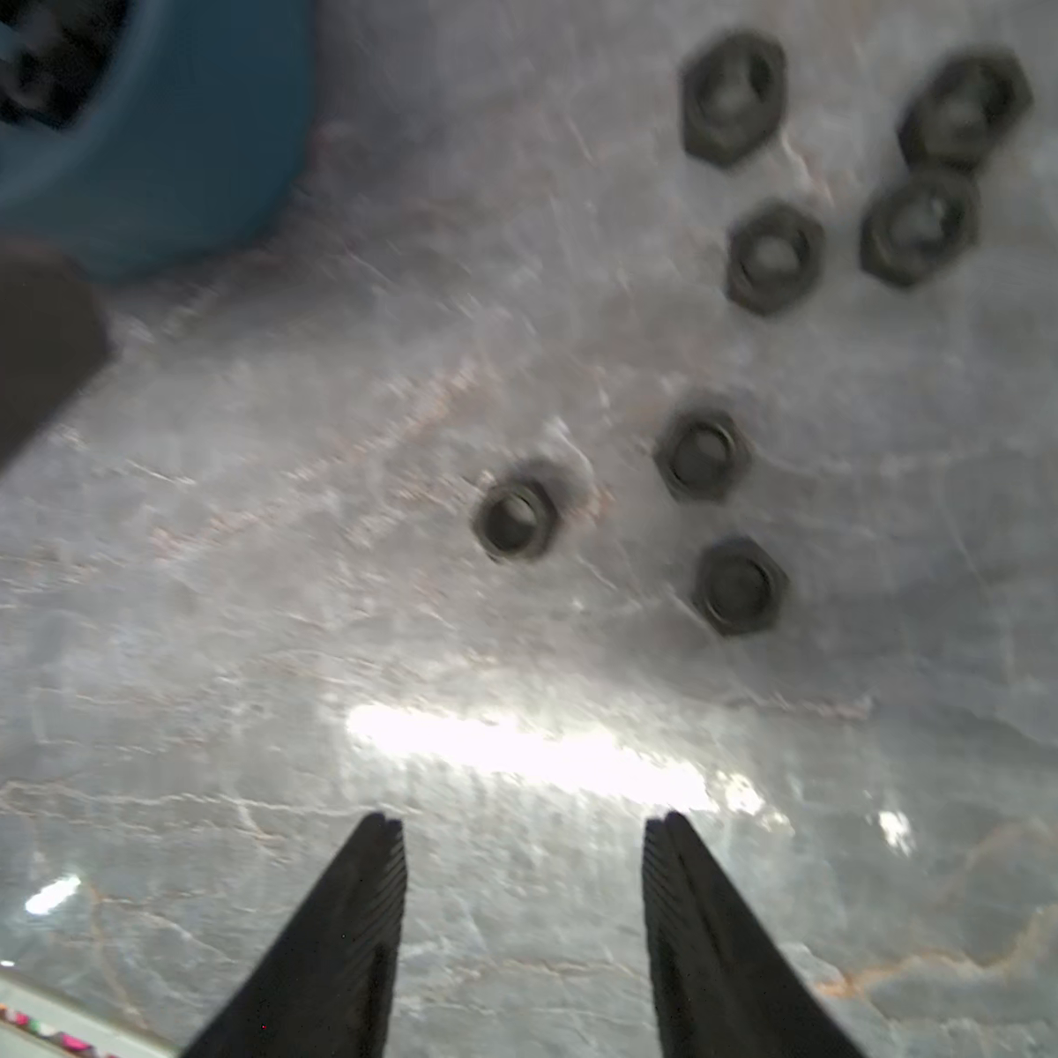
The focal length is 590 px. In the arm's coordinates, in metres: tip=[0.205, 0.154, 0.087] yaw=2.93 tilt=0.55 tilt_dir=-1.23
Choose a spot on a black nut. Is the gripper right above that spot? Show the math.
Black nut: at (733, 75)
Going straight down, the gripper lands at: (596, 713)
Error right in the picture: about 0.034 m
Error up in the picture: about 0.152 m
Picture right, in the arm's axes = (cos(yaw), sin(yaw)) = (cos(2.93), sin(2.93)) = (-0.978, 0.210)
Picture up, in the arm's axes = (-sin(yaw), cos(yaw)) = (-0.210, -0.978)
Move = error right * picture right + error up * picture up = 0.034 * (-0.978, 0.210) + 0.152 * (-0.210, -0.978) = (-0.065, -0.142) m
Goal = tip + move = (0.205, 0.154) + (-0.065, -0.142) = (0.140, 0.012) m
Distance to move = sqrt((-0.065)^2 + (-0.142)^2) = 0.156 m
Lined up (within 0.02 m)? 0.156 >= 0.02, so no
